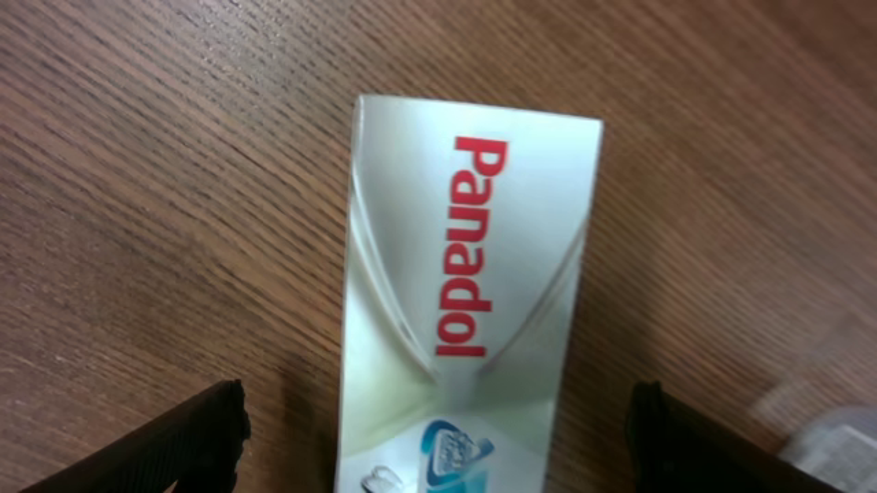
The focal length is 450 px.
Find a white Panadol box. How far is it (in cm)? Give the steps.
Pixel: (473, 173)
Edge pixels: (345, 293), (572, 306)
Size in pixels = √((572 - 345)² + (306 - 293)²) = 227 px
Physical size ≈ 5.0 cm
Distance from the camera = focal length × physical size / size in pixels = 450 × 5.0 / 227 = 9.9 cm
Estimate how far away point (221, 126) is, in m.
0.106
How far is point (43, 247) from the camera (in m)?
0.107
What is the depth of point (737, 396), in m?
0.137
